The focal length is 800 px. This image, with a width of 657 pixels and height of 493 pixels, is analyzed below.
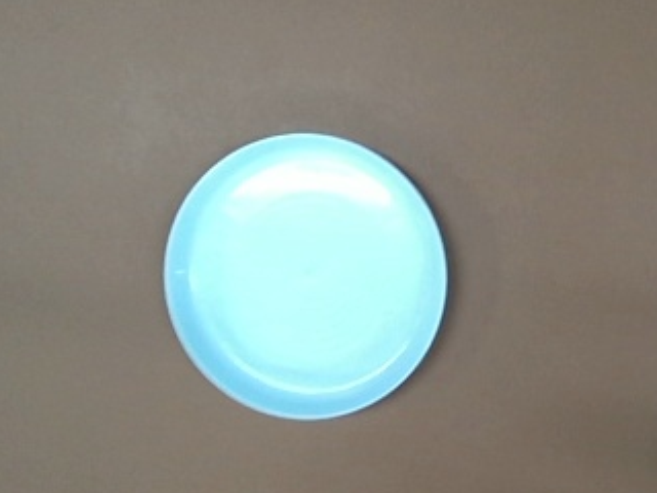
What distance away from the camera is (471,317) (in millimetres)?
519

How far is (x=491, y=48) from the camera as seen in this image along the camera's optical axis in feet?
1.675

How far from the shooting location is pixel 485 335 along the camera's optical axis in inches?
20.35

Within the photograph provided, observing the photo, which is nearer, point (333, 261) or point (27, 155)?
point (333, 261)

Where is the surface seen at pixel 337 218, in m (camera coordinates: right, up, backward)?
(0.007, 0.018, -0.530)

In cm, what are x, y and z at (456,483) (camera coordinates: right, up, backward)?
(8.7, -16.1, -52.4)

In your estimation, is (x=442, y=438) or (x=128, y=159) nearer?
(x=442, y=438)

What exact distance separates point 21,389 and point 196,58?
26.1 centimetres

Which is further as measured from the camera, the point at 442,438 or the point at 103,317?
the point at 103,317

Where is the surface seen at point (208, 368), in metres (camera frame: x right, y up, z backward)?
(-0.078, -0.082, -0.543)

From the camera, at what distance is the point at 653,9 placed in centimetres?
48.7

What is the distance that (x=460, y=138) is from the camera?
0.517 meters

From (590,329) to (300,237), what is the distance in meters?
0.200

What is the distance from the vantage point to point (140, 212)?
566 millimetres

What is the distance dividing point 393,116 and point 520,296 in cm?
14.4

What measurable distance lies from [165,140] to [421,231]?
0.184 meters

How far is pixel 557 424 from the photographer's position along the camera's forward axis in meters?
0.508

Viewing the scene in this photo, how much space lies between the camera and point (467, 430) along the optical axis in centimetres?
52.2

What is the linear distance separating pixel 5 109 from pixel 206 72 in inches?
5.62

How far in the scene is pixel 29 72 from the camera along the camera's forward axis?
58.0 cm

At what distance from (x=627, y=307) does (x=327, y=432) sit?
0.218m
